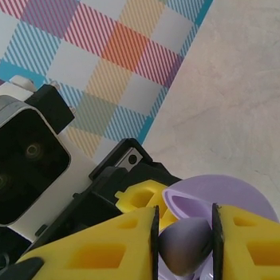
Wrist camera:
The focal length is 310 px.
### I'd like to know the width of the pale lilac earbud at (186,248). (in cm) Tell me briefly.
1.6 centimeters or so.

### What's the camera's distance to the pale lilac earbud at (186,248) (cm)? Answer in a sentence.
The depth is 8.3 centimeters.

